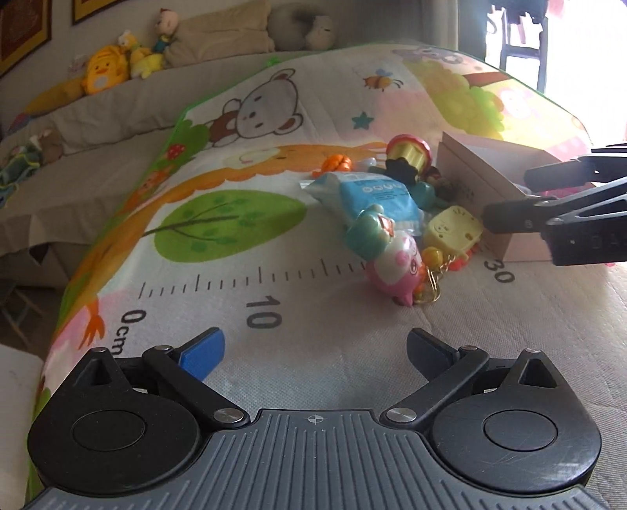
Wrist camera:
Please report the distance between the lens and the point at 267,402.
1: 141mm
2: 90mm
1
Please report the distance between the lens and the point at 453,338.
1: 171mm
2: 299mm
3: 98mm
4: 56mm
1
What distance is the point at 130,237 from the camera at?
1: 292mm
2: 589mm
1
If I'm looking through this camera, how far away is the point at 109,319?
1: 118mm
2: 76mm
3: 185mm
3
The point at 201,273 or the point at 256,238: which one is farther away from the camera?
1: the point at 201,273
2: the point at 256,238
2
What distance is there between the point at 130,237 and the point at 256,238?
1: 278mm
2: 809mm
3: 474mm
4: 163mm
4
